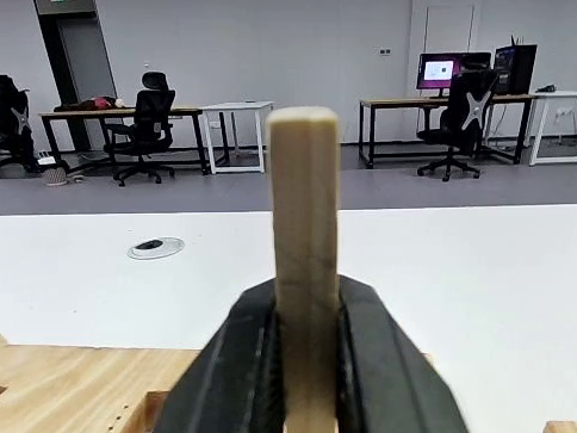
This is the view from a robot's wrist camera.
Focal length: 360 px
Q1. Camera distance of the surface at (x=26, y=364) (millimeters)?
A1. roughly 181 mm

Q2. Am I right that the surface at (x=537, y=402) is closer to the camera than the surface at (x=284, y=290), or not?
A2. no

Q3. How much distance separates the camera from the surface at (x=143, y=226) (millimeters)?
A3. roughly 455 mm

